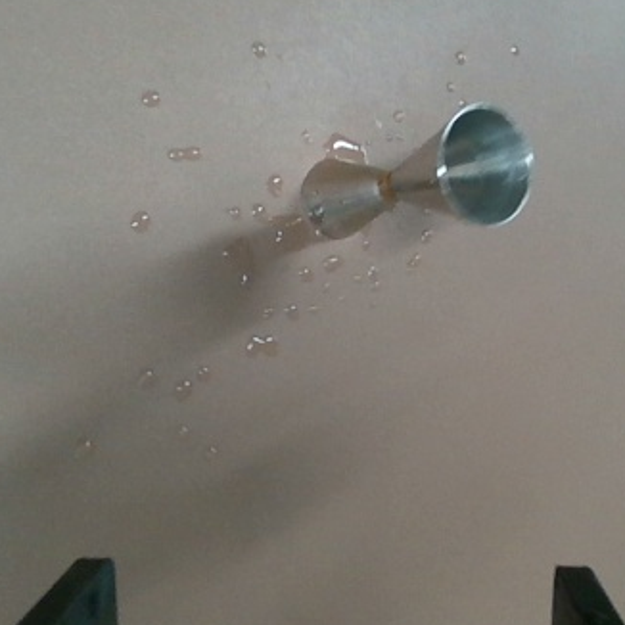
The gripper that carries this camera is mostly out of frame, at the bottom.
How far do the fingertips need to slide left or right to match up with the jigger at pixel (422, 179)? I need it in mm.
27 millimeters right
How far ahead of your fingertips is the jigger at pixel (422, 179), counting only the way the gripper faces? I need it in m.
0.150 meters
